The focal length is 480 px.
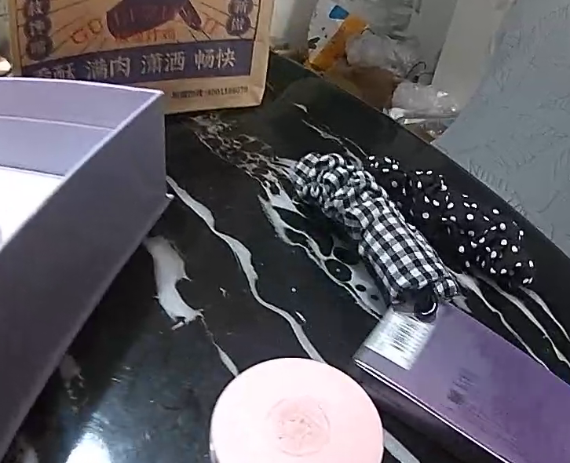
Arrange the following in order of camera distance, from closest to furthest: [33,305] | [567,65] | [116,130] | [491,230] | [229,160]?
1. [33,305]
2. [116,130]
3. [491,230]
4. [229,160]
5. [567,65]

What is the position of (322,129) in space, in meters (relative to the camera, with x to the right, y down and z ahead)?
(0.024, -0.067, 0.308)

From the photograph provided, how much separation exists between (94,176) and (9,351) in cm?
6.5

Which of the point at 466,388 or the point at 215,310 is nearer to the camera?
the point at 466,388

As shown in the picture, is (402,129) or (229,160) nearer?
(229,160)

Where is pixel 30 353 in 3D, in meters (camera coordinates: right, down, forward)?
(-0.081, 0.035, 0.134)

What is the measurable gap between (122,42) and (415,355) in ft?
0.734

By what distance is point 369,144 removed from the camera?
11.94 inches

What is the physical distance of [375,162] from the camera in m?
0.241

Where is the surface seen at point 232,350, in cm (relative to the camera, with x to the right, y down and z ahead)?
(-1.9, 4.2, 16.8)

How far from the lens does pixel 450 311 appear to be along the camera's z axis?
17.6 centimetres

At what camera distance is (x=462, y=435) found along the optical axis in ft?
0.453

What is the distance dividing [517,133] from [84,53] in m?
0.659

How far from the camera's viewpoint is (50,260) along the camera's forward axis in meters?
0.139

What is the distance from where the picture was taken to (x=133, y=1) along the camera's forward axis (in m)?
0.239

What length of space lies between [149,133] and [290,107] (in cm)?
15.5

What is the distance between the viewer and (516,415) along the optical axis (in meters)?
0.145

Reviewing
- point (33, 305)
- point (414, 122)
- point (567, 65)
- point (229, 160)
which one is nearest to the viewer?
point (33, 305)

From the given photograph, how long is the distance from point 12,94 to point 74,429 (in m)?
0.169

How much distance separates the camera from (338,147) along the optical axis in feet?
0.960

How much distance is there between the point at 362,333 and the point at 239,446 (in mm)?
79

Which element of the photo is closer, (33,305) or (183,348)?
(33,305)

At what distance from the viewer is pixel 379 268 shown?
0.589 ft
